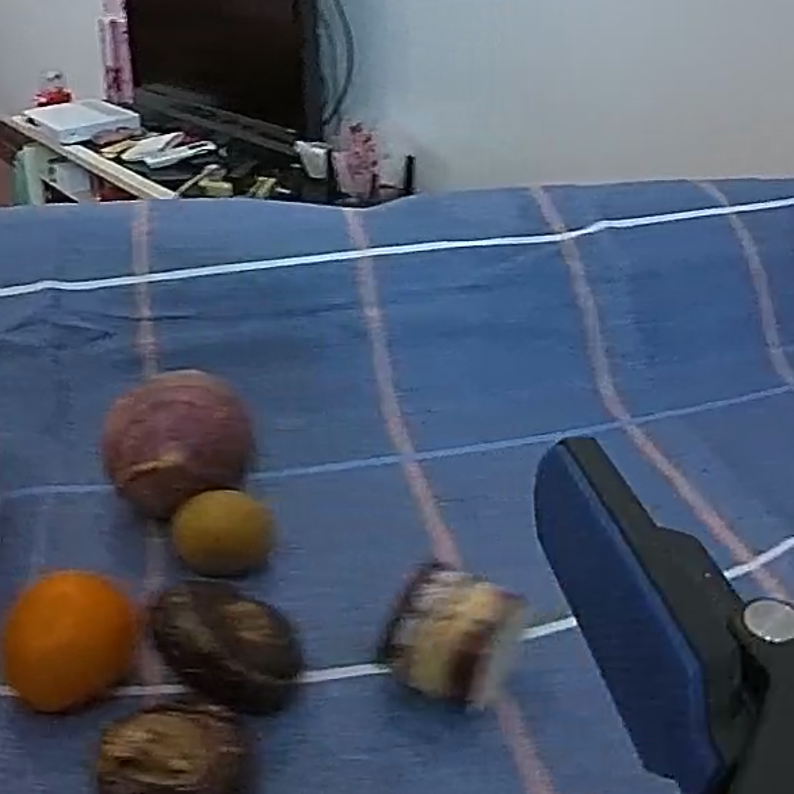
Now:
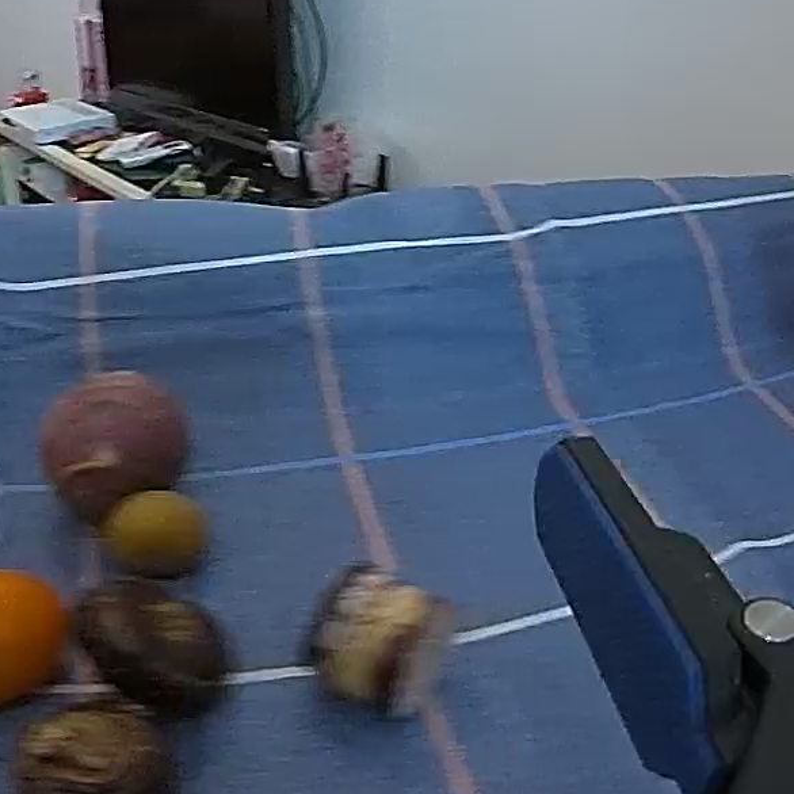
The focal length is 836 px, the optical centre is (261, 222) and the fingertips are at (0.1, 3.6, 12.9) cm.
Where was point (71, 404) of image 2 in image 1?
[133, 404]
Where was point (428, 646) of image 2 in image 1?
[503, 642]
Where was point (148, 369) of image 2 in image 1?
[209, 368]
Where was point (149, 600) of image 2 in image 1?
[223, 600]
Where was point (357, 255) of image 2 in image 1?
[411, 255]
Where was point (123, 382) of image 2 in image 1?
[189, 382]
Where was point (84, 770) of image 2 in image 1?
[167, 772]
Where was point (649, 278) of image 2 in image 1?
[698, 278]
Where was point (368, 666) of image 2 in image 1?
[445, 663]
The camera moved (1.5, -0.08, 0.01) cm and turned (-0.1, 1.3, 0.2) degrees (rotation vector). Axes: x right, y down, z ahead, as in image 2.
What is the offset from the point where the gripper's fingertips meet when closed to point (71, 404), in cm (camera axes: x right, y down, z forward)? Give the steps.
Same point in image 1: (133, 404)
Lens distortion: too large to triangulate
Depth by eye ≈ 25.2 cm
Right of the camera ≈ -6.0 cm
Down from the camera ≈ 5.7 cm
From the fingertips = (right, down, depth) − fingertips = (-6.0, 5.7, 25.2) − (0.1, 3.6, 12.9) = (-6.1, 2.1, 12.3) cm
Between the fingers? no
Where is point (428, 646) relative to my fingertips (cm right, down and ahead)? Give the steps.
Same point in image 1: (503, 642)
Lens distortion: too large to triangulate
Depth by eye ≈ 17.8 cm
Right of the camera ≈ 4.0 cm
Down from the camera ≈ 10.1 cm
From the fingertips = (right, down, depth) − fingertips = (4.0, 10.1, 17.8) − (0.1, 3.6, 12.9) = (3.9, 6.5, 4.9) cm
Between the fingers? no
